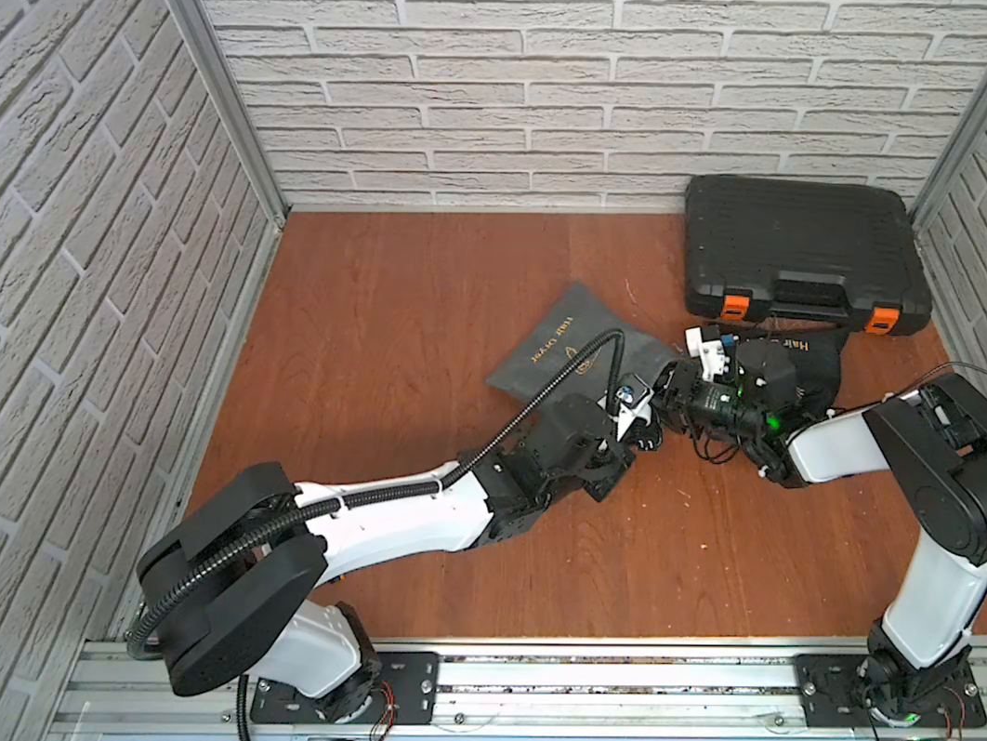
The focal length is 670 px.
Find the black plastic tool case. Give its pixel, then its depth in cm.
(860, 249), 107.1 cm
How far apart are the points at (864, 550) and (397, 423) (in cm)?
64.8
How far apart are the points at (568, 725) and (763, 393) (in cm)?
42.7
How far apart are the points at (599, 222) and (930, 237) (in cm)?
62.2
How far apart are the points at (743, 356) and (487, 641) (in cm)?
45.3
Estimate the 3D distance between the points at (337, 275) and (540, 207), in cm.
38.2
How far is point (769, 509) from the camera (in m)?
0.89
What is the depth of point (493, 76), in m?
1.06
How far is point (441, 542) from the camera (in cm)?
57.4
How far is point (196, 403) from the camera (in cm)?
101.5
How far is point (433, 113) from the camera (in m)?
1.11
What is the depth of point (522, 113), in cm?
111.0
